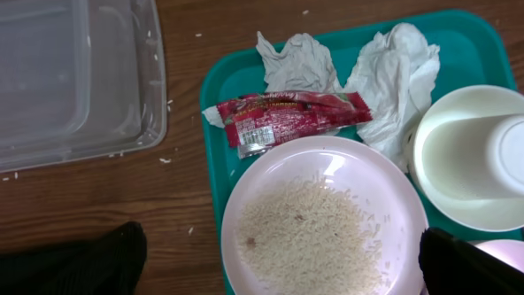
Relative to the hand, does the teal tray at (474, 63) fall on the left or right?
Right.
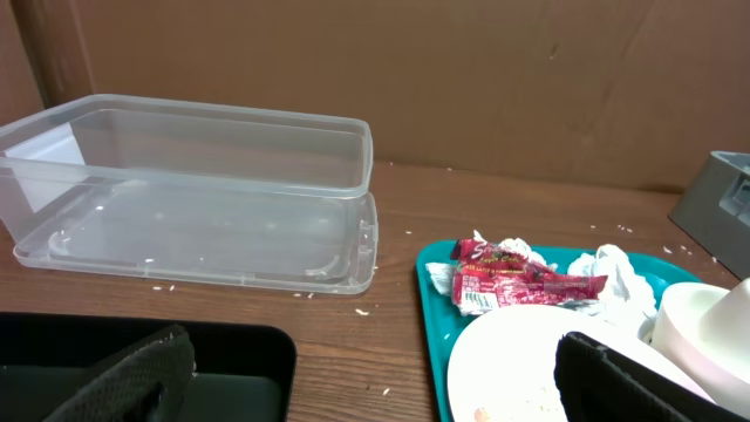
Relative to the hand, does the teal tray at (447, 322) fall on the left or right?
Right.
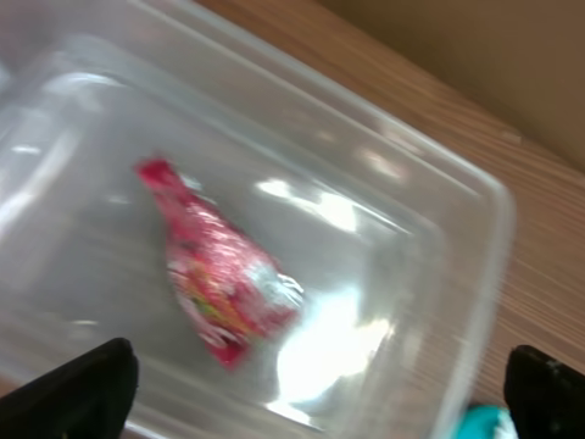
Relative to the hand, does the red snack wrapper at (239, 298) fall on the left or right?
Left.
